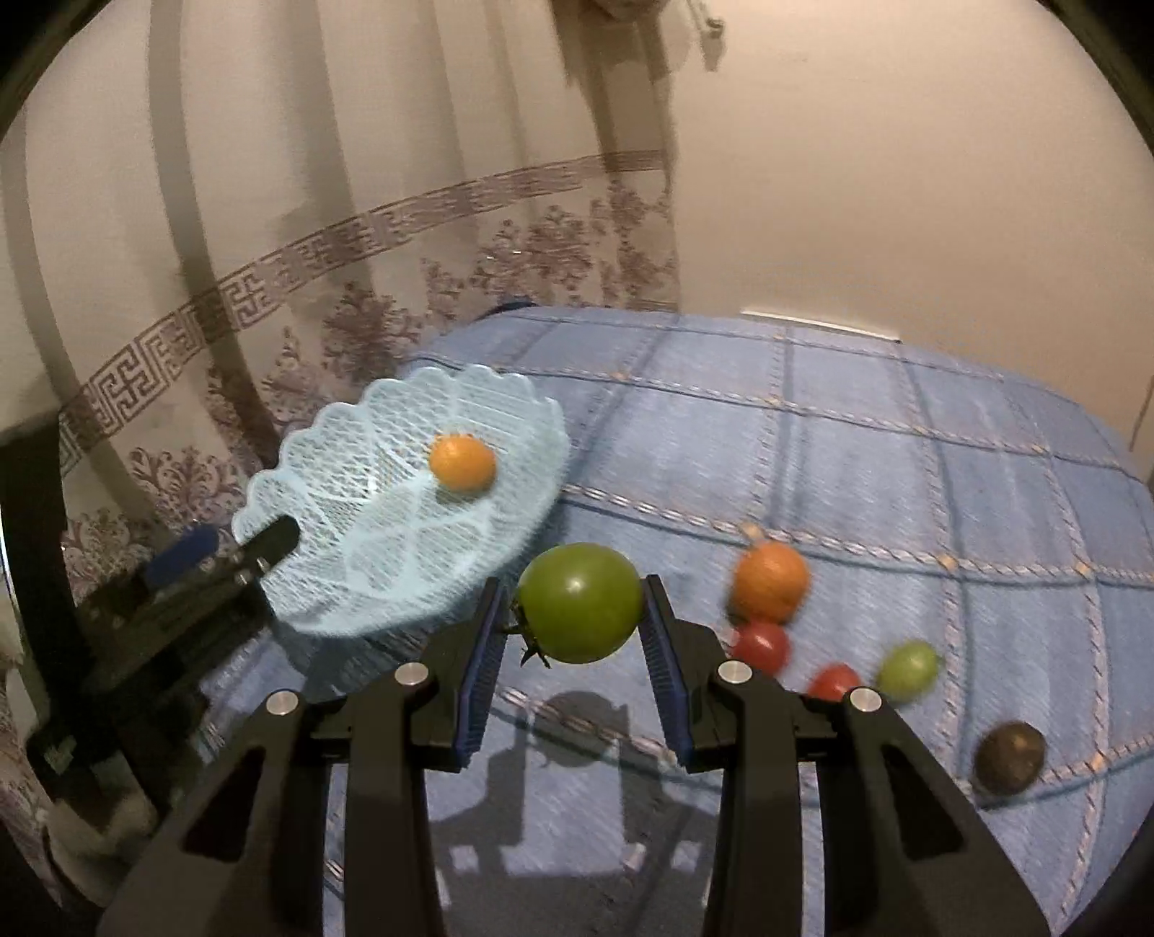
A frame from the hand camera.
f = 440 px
Input: If the image is turned a quarter turn counterclockwise, does the round orange at (462, 463) end up higher or lower than the red tomato at (763, 642)?
Output: Lower
Input: If the red tomato at (763, 642) were moved halfway toward the round orange at (462, 463), would it then be right of the round orange at (462, 463) in the camera's view?
Output: Yes
Input: Would an on-camera flash light the round orange at (462, 463) more strongly than the red tomato at (763, 642)?
Output: No
Input: Which of the red tomato at (763, 642) or the round orange at (462, 463) would a ball rolled straight from the camera at constant speed take longer to hit, if aimed at each in turn?
Output: The round orange
